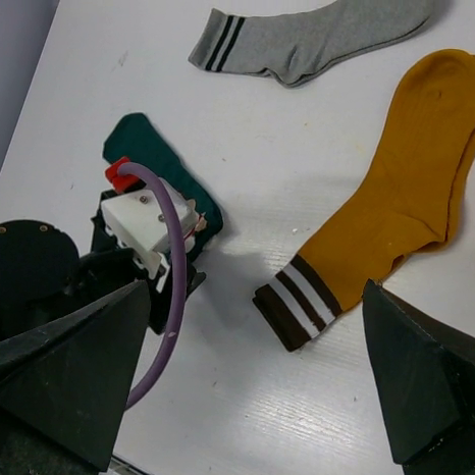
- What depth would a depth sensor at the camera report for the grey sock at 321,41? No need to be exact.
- About 443 millimeters
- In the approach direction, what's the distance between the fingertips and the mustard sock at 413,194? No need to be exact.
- About 180 millimeters
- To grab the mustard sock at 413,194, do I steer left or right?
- Right
